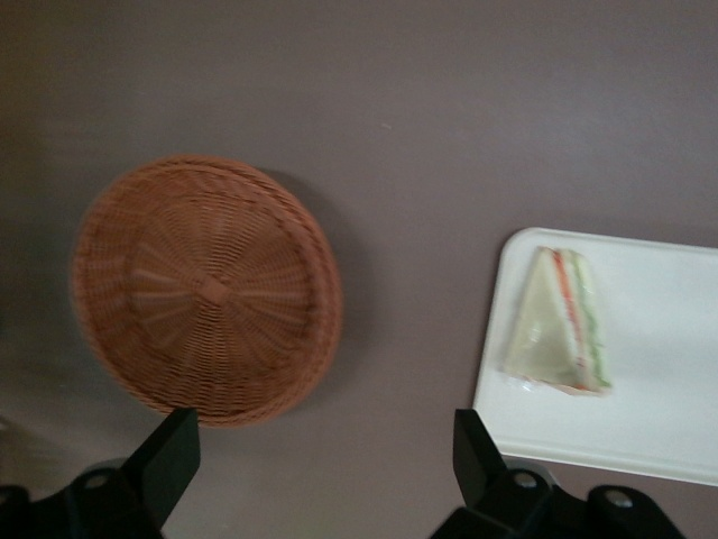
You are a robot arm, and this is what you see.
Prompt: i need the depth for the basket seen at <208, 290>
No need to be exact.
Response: 49 cm

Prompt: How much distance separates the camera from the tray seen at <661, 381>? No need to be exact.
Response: 48 cm

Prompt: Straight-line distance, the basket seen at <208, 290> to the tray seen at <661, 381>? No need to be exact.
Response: 51 cm

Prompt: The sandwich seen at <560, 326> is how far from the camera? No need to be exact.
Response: 47 cm

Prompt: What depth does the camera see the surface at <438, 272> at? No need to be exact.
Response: 48 cm

